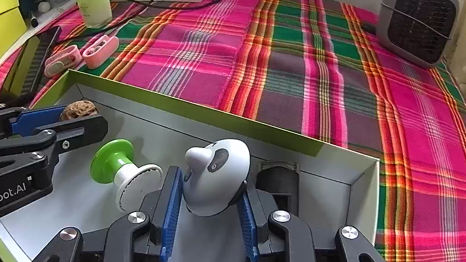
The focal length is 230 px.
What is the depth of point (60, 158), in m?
0.154
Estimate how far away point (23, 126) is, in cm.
12.0
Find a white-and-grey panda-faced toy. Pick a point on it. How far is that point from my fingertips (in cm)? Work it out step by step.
Where the fingertips would meet: at (207, 178), depth: about 12.9 cm
White-and-grey panda-faced toy: at (216, 174), depth: about 9.8 cm
Forward = object depth - fingertip depth = 9.8 - 12.9 = -3.1 cm
Right of the fingertips: about 0.4 cm
Down from the fingertips: about -1.1 cm
Total distance = sqrt(forward^2 + right^2 + down^2) = sqrt((-3.1)^2 + 0.4^2 + (-1.1)^2) = 3.3 cm
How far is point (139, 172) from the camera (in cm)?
11.1
